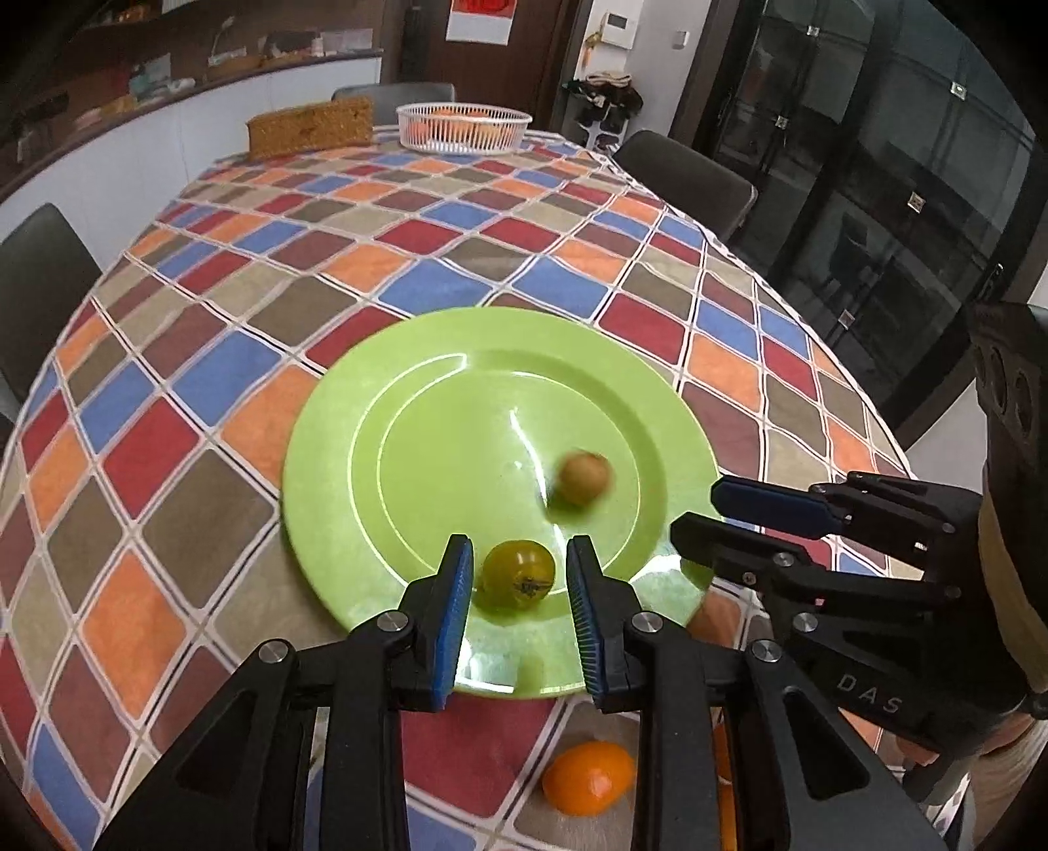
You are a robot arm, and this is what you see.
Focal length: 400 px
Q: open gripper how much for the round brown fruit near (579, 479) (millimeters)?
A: 26 mm.
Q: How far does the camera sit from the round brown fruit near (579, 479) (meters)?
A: 0.182 m.
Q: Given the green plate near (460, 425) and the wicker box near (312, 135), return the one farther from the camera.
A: The wicker box.
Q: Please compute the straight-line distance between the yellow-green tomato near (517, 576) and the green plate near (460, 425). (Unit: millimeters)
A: 94 mm.
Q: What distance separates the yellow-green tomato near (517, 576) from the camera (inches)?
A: 5.6 in.
